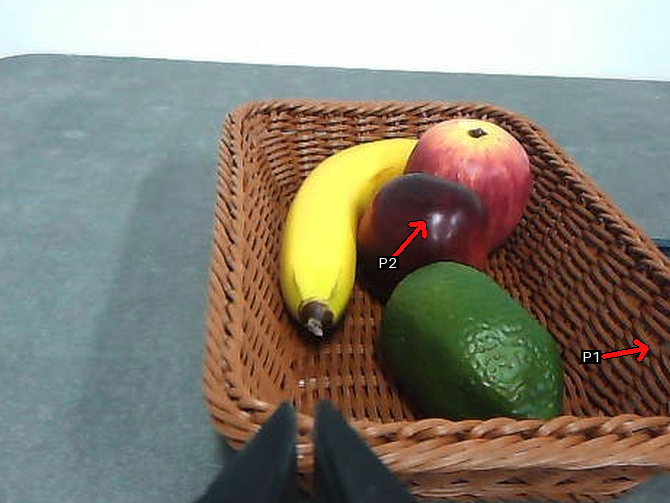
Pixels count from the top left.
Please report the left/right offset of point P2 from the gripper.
54 mm to the right.
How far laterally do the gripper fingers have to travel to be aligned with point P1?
137 mm to the right.
